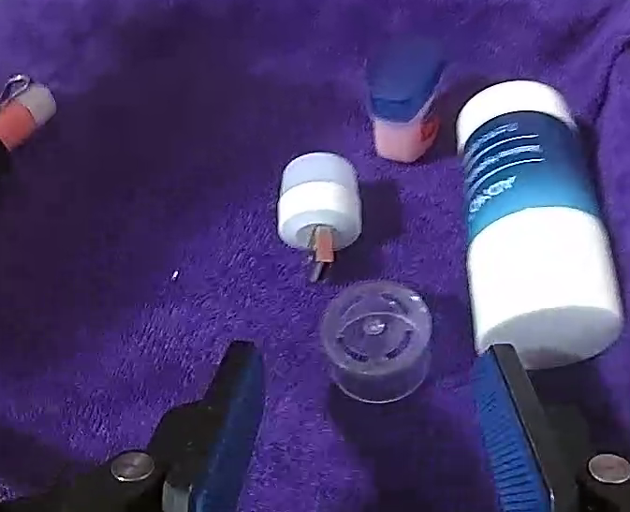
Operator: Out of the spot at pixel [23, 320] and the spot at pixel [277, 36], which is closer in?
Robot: the spot at pixel [23, 320]
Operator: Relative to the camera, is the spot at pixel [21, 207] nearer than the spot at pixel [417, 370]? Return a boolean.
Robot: false
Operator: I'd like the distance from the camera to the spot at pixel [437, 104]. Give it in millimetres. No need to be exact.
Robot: 195 mm
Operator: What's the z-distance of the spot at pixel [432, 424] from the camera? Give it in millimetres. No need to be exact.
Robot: 137 mm
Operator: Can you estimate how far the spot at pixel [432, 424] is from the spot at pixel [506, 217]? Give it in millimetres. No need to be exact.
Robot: 54 mm
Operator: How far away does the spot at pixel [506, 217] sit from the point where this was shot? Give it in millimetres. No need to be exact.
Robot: 130 mm
